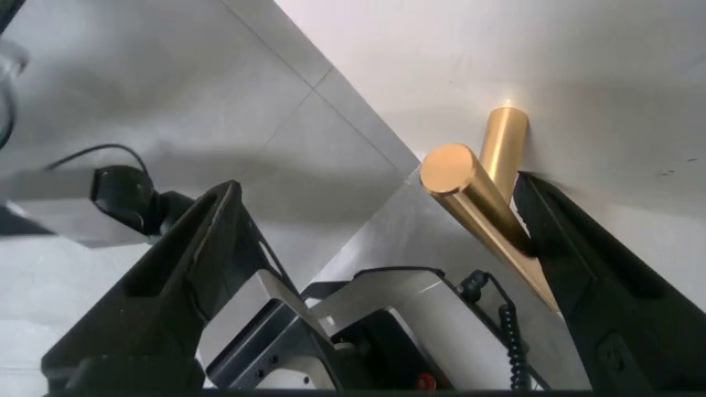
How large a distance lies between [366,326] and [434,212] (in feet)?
1.230

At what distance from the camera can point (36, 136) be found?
530 mm

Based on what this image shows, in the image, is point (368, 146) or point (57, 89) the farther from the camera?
point (368, 146)

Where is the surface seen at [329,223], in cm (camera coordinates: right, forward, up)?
(-6.0, 92.4, -6.3)

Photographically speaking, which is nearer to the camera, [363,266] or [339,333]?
[339,333]

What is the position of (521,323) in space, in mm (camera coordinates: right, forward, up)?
(321, 686, -238)

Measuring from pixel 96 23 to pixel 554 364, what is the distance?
2.914 ft

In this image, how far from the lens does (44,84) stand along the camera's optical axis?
49.3 centimetres

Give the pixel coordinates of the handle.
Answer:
(485, 199)

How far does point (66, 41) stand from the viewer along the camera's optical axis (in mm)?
474

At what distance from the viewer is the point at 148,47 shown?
51.7cm

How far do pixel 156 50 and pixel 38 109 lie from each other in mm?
185

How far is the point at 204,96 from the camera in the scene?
595 millimetres

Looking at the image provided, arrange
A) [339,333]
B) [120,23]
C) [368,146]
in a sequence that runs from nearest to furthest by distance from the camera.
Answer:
[120,23] < [339,333] < [368,146]

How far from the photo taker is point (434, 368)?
522 mm

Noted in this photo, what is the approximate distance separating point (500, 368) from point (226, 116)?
1.879ft

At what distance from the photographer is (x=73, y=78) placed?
50.3 centimetres

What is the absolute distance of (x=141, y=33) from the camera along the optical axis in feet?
1.647
